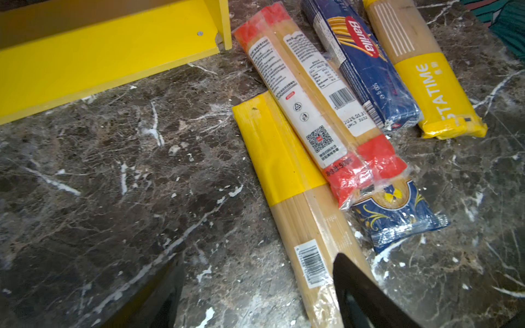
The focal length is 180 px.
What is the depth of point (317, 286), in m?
0.184
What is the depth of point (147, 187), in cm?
23.8
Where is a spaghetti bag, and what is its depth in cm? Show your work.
Location: (310, 221)
Opposite edges: (274, 220), (334, 198)
Apparent span = √((334 − 274)² + (220 − 198)²) = 64 px
Physical span ≈ 7.4 cm
Distance from the camera = focal length × physical span / apparent span = 180 × 7.4 / 64 = 20.8 cm
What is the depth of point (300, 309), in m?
0.203
